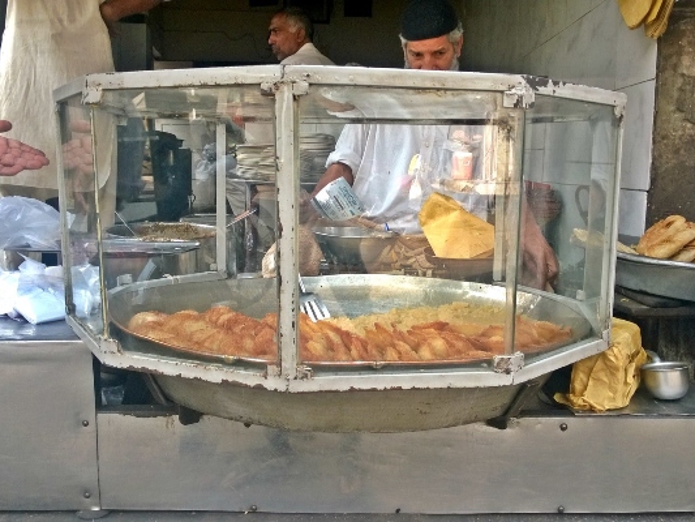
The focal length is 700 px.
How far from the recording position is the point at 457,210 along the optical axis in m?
1.86

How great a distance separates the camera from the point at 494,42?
5.77 metres

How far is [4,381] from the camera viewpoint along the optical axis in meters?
1.90

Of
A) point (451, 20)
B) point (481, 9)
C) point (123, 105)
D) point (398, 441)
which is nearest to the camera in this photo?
point (123, 105)

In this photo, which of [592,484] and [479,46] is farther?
[479,46]

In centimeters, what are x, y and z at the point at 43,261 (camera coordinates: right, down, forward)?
(-110, 0, 251)

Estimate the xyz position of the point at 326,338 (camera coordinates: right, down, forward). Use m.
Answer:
(-0.05, 0.18, 1.60)

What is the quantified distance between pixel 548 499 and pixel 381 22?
6159mm

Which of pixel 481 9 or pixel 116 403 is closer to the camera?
pixel 116 403

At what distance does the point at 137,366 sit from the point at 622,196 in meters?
2.42

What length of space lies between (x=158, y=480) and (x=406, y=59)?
193 cm

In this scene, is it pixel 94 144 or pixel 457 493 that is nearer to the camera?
pixel 94 144

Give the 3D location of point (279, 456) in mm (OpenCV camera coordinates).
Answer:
(-189, 544, 1943)

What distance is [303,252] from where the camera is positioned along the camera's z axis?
1.53 m

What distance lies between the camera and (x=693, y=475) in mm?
1984

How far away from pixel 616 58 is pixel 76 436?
2.79 m

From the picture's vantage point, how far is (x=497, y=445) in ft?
6.41

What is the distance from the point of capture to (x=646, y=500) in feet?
6.53

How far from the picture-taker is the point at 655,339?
248cm

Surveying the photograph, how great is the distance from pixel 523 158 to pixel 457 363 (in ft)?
1.53

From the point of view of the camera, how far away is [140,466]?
6.39ft

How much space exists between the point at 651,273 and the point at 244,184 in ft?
4.16

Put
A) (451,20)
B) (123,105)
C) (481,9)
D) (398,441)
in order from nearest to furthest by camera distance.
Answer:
1. (123,105)
2. (398,441)
3. (451,20)
4. (481,9)
